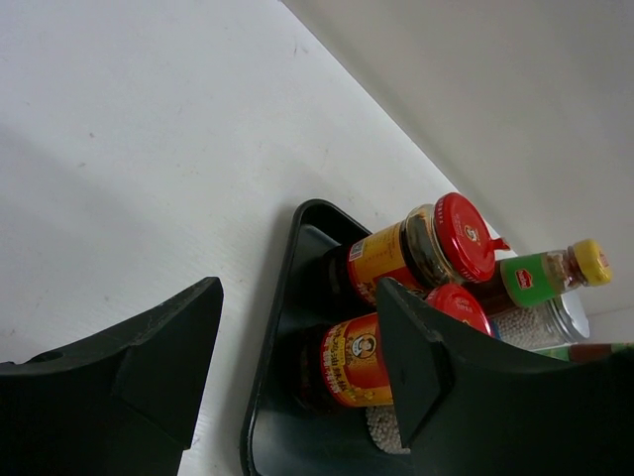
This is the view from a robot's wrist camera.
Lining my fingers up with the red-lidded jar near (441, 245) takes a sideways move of nine centimetres to the right.
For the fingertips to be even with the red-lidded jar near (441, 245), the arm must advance eight centimetres.
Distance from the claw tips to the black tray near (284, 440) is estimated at seventeen centimetres.
